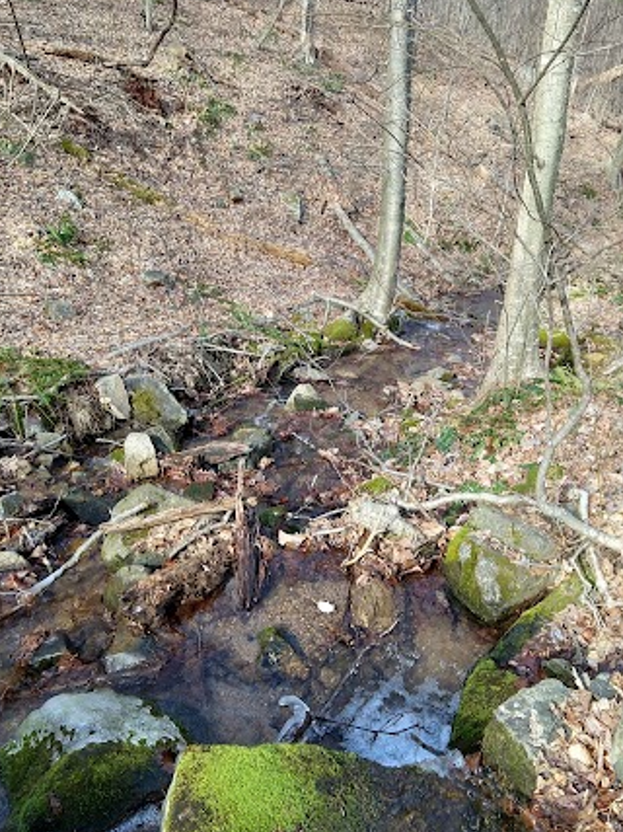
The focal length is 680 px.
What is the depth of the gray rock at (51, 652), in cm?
474.4
